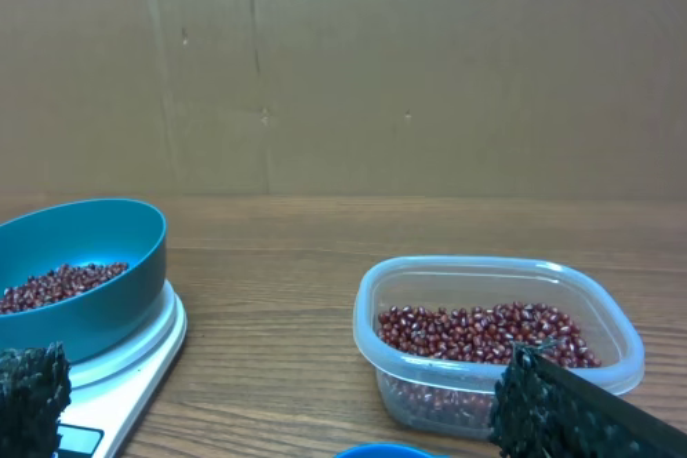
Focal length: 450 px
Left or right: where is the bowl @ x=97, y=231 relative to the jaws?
left
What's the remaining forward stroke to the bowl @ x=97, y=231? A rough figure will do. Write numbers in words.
twenty-nine centimetres
